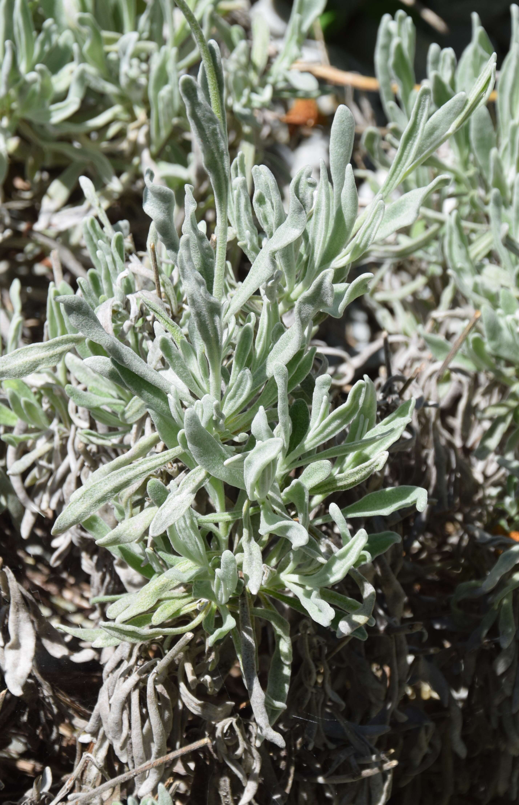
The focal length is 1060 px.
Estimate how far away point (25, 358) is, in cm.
26.7
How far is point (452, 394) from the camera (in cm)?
37.6
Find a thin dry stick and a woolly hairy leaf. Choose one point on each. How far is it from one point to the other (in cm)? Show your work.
Thin dry stick: pixel (350, 77), depth ≈ 44.2 cm
Woolly hairy leaf: pixel (108, 489), depth ≈ 26.8 cm
Offset in the image plane ≈ 17.4 cm
Depth offset = 44.2 - 26.8 = 17.4 cm
Distance = √(offset in the image plane² + depth offset²) = √(17.4² + 17.4²) = 24.6 cm
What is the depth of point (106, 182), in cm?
37.8
